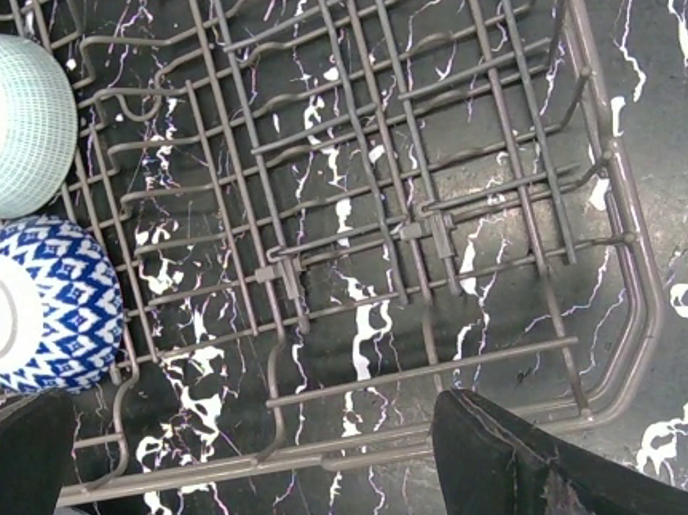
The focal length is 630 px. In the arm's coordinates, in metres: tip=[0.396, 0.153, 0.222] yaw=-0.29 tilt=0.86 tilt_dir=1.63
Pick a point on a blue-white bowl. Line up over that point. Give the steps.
Blue-white bowl: pixel (35, 298)
Spot straight below the gripper: (404, 328)
Offset right in the image ≈ -0.192 m
Offset up in the image ≈ 0.015 m
Image right, in the arm's axes = (cos(yaw), sin(yaw)) = (cos(-0.29), sin(-0.29)) = (0.958, -0.286)
Image up, in the arm's axes = (-sin(yaw), cos(yaw)) = (0.286, 0.958)
Move = offset right · image right + offset up · image up = -0.192 · (0.958, -0.286) + 0.015 · (0.286, 0.958) = (-0.180, 0.069) m
Goal = tip + move = (0.396, 0.153) + (-0.180, 0.069) = (0.216, 0.222) m
Distance to move = √((-0.180)² + 0.069²) = 0.193 m
Lined up before moving (within 0.02 m)? 0.193 ≥ 0.02, so no
